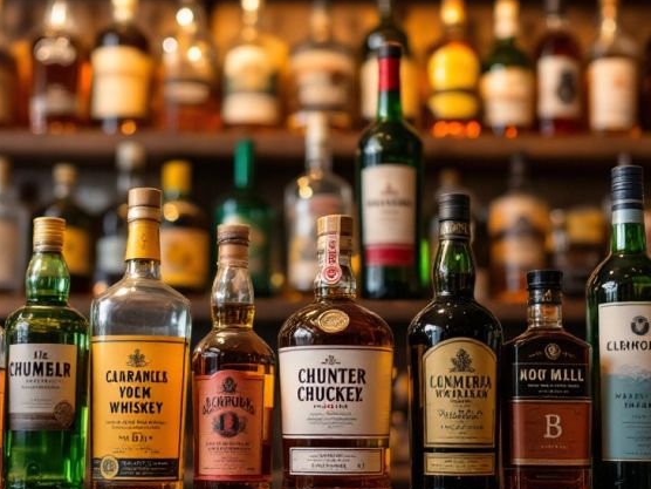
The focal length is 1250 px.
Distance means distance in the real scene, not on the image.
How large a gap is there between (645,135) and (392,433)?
0.72 meters

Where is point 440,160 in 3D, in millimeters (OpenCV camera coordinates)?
(215, -157, 2334)

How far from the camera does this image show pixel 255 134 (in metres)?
2.28

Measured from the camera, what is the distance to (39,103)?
235 cm

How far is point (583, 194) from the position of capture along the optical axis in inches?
99.8

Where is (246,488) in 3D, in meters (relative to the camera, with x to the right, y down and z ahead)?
(-0.07, 0.22, 1.12)

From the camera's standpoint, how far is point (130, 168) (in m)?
2.29

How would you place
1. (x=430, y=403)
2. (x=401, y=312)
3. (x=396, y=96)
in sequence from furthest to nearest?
1. (x=401, y=312)
2. (x=396, y=96)
3. (x=430, y=403)

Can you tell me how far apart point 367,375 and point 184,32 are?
1452mm

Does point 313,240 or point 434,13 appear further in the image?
point 434,13

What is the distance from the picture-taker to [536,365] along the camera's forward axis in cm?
112

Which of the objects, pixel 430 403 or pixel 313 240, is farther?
pixel 313 240

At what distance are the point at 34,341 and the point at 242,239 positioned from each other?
208 millimetres

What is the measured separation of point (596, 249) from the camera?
2.39m

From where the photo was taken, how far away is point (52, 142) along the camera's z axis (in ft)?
7.53

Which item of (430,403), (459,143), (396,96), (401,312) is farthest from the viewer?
(459,143)

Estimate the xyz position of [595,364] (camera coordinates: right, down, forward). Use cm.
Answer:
(25, 11, 116)

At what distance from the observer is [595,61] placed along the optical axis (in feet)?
7.70

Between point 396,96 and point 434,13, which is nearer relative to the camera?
point 396,96

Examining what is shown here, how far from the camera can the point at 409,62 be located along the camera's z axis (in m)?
2.36

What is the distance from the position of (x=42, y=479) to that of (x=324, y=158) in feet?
3.57

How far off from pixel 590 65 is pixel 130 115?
0.87m

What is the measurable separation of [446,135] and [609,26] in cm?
43
